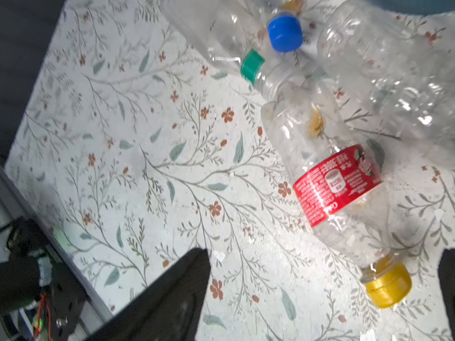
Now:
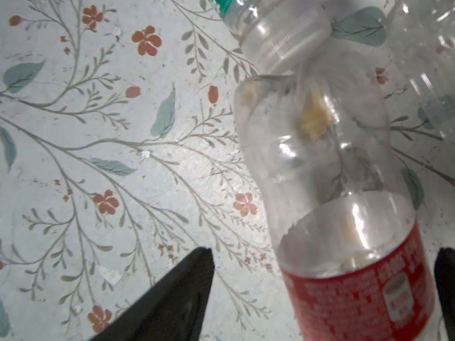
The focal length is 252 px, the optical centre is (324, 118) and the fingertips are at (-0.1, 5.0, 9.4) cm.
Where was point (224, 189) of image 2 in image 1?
[272, 183]
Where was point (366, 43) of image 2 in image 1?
[328, 77]
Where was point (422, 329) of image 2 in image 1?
[355, 199]
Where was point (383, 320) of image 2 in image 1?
[328, 193]
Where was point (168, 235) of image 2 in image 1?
[247, 220]
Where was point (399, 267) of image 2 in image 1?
[332, 166]
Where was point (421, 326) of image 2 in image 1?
[353, 198]
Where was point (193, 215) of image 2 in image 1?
[258, 204]
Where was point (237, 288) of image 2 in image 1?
[288, 248]
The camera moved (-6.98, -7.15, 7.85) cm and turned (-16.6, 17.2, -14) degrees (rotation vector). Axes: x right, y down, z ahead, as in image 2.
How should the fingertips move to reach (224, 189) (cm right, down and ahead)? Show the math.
In image 1: (272, 183)
Lens distortion: small
Without the rotation = (272, 183) rotated by (16.6, -17.2, 14) degrees = (181, 86)
Parallax in y = 86 − 189 = -103 px
Pixels from centre = 86 − 118 = -32 px
Depth = (focal length × move down − pixels from centre × move ahead) ÷ parallax = (252 × (-7.15) − (-32) × 7.85) ÷ (-103) = (-1801.8 − (-251.2)) ÷ (-103) = -1550.6 ÷ (-103) = 15.1 cm
Right of the camera ≈ -6.0 cm
Down from the camera ≈ 3.9 cm
From the fingertips = (right, down, depth) − fingertips = (-6.0, 3.9, 15.1) − (-0.1, 5.0, 9.4) = (-5.9, -1.1, 5.7) cm
If I closed now, would that point be between the fingertips? no
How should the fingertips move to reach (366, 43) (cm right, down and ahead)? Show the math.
In image 1: (328, 77)
Lens distortion: small
Without the rotation = (328, 77) rotated by (16.6, -17.2, 14) degrees = (268, -14)
Parallax in x = 268 − 366 = -98 px
Pixels from centre = 268 − 324 = -56 px
Depth = (focal length × move right − pixels from centre × move ahead) ÷ parallax = (252 × (-6.98) − (-56) × 7.85) ÷ (-98) = (-1758.96 − (-439.6)) ÷ (-98) = -1319.36 ÷ (-98) = 13.5 cm
Right of the camera ≈ 2.2 cm
Down from the camera ≈ -3.7 cm
From the fingertips = (right, down, depth) − fingertips = (2.2, -3.7, 13.5) − (-0.1, 5.0, 9.4) = (2.3, -8.7, 4.1) cm
If I closed now, would that point be between the fingertips? no
